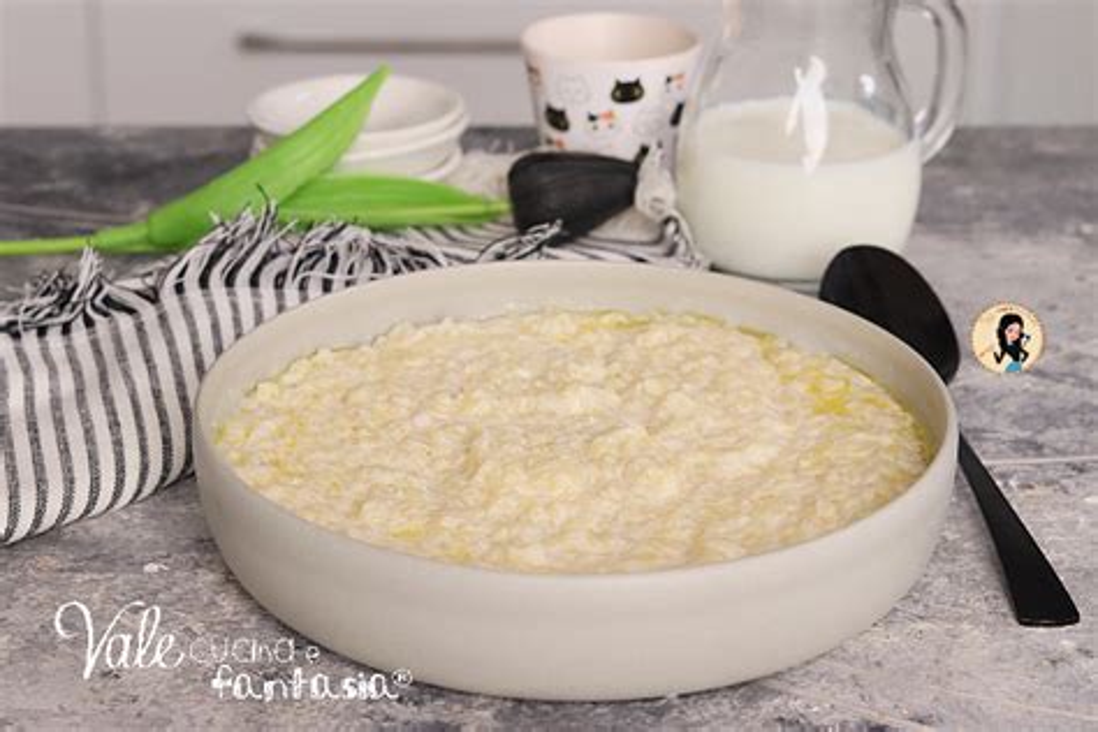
From where the picture was taken, the creamy milk soup is about 33.4 inches away.
From where the picture was taken, the white ceramic mug is about 43.4 inches away.
From where the picture was taken, the black spoon located at (937,343) is about 37.8 inches away.
From where the picture was taken, the white ceramic bowl located at (571,610) is about 29.2 inches away.
From where the picture was taken, the milk in pitcher is about 40.4 inches away.
Along its longest axis, the white ceramic bowl located at (571,610) measures 8.2 inches.
